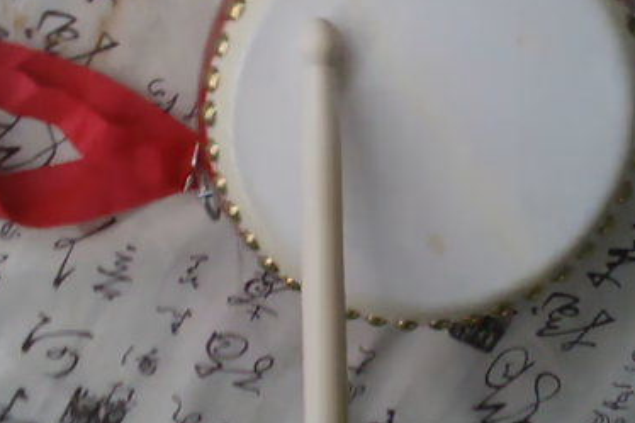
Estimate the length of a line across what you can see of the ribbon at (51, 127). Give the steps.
Real size ≈ 8.5 cm
Edge pixels: (22, 225), (72, 62)
Size in the image = √((72 − 22)² + (225 − 62)²) = 170 px
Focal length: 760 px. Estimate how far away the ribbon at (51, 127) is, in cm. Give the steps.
Distance = focal length × real size / size in the image = 760 × 8.5 / 170 = 38.0 cm
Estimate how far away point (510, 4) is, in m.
0.265
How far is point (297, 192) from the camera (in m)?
0.285
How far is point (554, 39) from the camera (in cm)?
26.9
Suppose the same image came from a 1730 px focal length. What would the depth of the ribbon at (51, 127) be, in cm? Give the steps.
Distance = focal length × real size / size in the image = 1730 × 8.5 / 170 = 86.5 cm
